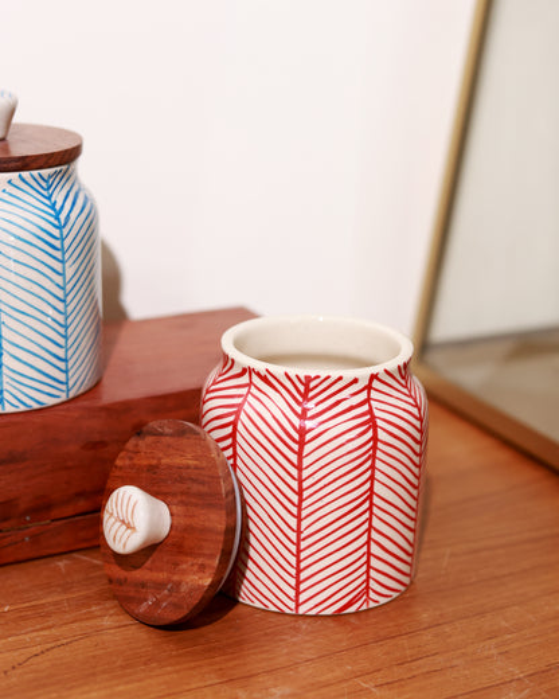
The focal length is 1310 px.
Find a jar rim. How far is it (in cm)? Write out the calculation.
Position in the image: (315, 342)
Endpoints: (222, 340), (413, 350)
Span in the image = √((413 − 222)² + (350 − 340)²) = 191 px
Actual span ≈ 9.2 cm
Depth = focal length × actual span / span in the image = 1310 × 9.2 / 191 = 63.1 cm
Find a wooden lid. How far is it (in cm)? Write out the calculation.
Position in the image: (192, 522)
Endpoints: (165, 624), (184, 422)
Span in the image = √((184 − 165)² + (624 − 422)²) = 203 px
Actual span ≈ 8.8 cm
Depth = focal length × actual span / span in the image = 1310 × 8.8 / 203 = 56.8 cm
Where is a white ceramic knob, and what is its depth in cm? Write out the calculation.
Position in the image: (135, 520)
Endpoints: (104, 524), (169, 515)
Span in the image = √((169 − 104)² + (524 − 515)²) = 66 px
Actual span ≈ 2.9 cm
Depth = focal length × actual span / span in the image = 1310 × 2.9 / 66 = 57.6 cm
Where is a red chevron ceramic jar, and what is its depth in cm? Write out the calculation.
Position in the image: (320, 459)
Endpoints: (307, 316), (336, 612)
Span in the image = √((336 − 307)² + (612 − 316)²) = 297 px
Actual span ≈ 13.1 cm
Depth = focal length × actual span / span in the image = 1310 × 13.1 / 297 = 57.8 cm
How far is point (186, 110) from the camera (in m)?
0.744
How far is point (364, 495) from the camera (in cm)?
57.7
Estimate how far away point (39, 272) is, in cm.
58.6
